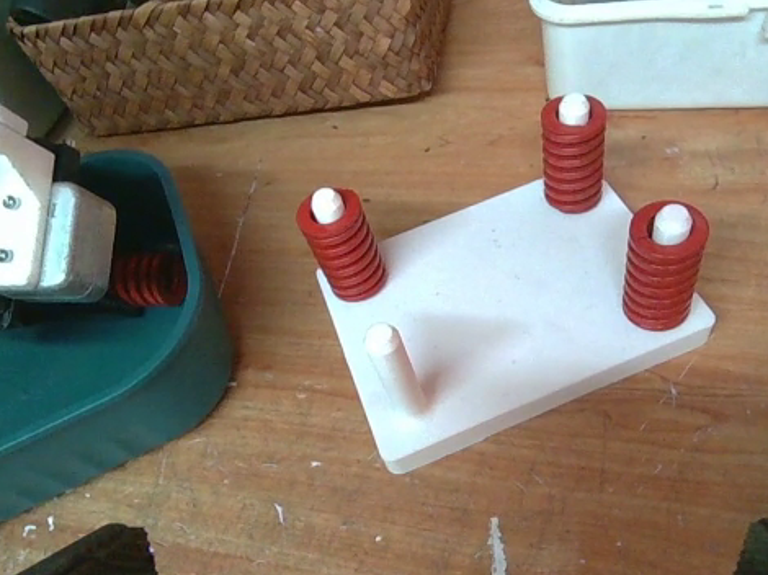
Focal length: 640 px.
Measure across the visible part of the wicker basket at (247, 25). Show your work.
Real span: about 27.8 cm
Opposite edges: (27, 54), (450, 5)
Apparent span = sqrt((450 - 27)^2 + (54 - 5)^2) = 426 px
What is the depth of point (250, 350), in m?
0.329
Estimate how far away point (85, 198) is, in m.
0.242
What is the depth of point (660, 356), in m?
0.284
